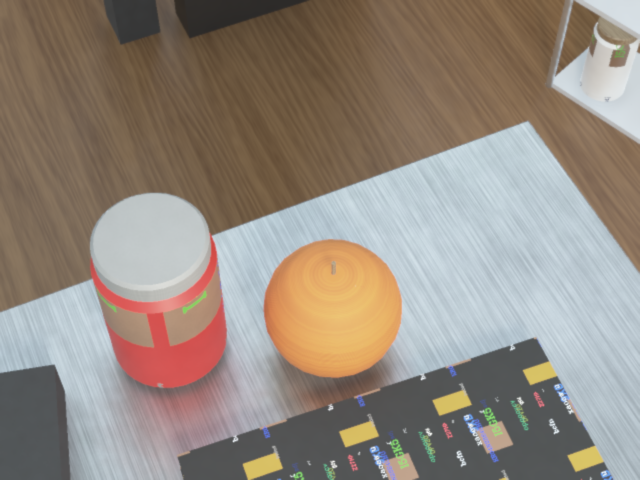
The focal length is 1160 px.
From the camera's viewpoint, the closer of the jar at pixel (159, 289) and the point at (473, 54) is the jar at pixel (159, 289).
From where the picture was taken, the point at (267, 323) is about 65.6 cm away.
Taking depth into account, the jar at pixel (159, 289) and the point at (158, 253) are 2.1 cm apart.
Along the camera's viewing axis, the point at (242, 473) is 63.1 cm out.
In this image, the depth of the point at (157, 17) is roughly 205.0 cm.
